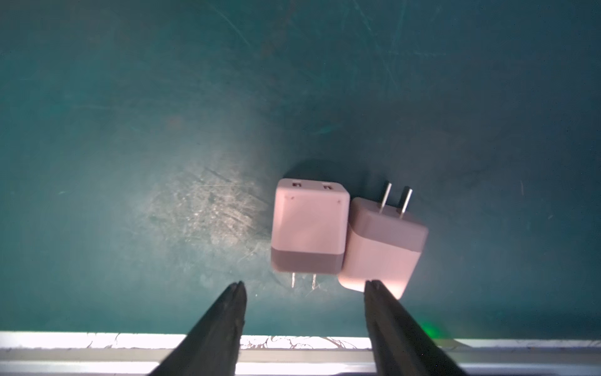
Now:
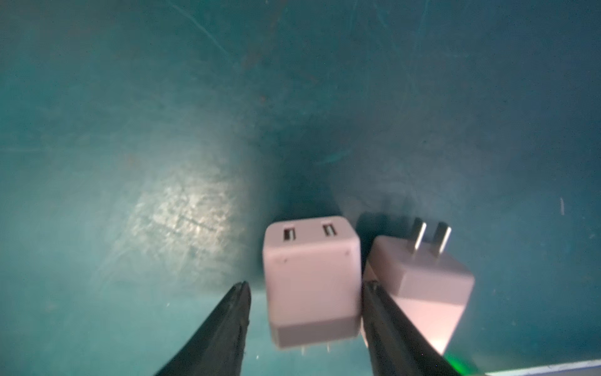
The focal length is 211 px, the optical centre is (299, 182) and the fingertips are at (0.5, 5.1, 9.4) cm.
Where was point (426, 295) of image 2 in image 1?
[387, 239]
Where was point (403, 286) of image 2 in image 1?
[369, 229]
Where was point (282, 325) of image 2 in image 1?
[281, 250]
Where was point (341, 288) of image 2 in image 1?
[331, 229]
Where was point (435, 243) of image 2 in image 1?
[401, 205]
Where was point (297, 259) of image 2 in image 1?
[301, 198]
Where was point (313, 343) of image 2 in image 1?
[303, 272]
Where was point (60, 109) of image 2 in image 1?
[127, 79]
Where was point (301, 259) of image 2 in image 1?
[304, 199]
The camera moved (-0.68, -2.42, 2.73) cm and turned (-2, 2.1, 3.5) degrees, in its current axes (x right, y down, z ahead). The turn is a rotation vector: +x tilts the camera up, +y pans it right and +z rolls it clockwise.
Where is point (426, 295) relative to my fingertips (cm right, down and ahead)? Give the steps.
Same point in image 1: (387, 239)
Lens distortion: small
With the camera's turn undone = (387, 239) rotated by (2, -2.1, -3.5) degrees = (380, 225)
Shift in y = 225 − 295 = -70 px
Pixels from centre = 225 − 182 = 43 px
Depth = (focal length × move down − pixels from centre × move ahead) ÷ shift = (211 × (-2.42) − 43 × 2.73) ÷ (-70) = (-510.62 − 117.39) ÷ (-70) = -628.01 ÷ (-70) = 9.0 cm
Right of the camera ≈ 5.4 cm
Down from the camera ≈ 4.5 cm
From the fingertips = (right, down, depth) − fingertips = (5.4, 4.5, 9.0) − (0.5, 5.1, 9.4) = (4.9, -0.6, -0.4) cm
Is that point where the fingertips would close? maybe
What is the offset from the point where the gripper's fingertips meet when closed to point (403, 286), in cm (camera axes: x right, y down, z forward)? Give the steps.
Same point in image 1: (369, 229)
Lens distortion: small
With the camera's turn undone = (369, 229) rotated by (2, -2.1, -3.5) degrees = (363, 217)
Shift in y = 217 − 286 = -69 px
Pixels from centre = 217 − 182 = 35 px
Depth = (focal length × move down − pixels from centre × move ahead) ÷ shift = (211 × (-2.42) − 35 × 2.73) ÷ (-69) = (-510.62 − 95.55) ÷ (-69) = -606.17 ÷ (-69) = 8.8 cm
Right of the camera ≈ 4.4 cm
Down from the camera ≈ 4.1 cm
From the fingertips = (right, down, depth) − fingertips = (4.4, 4.1, 8.8) − (0.5, 5.1, 9.4) = (3.9, -1.0, -0.6) cm
Is that point where the fingertips would close? maybe
